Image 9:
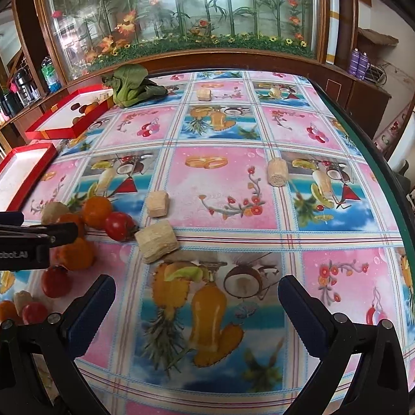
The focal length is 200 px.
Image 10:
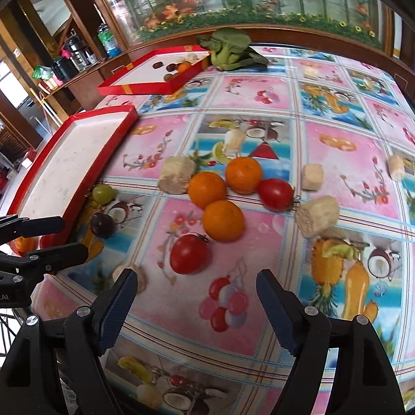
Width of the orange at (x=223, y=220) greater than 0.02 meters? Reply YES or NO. YES.
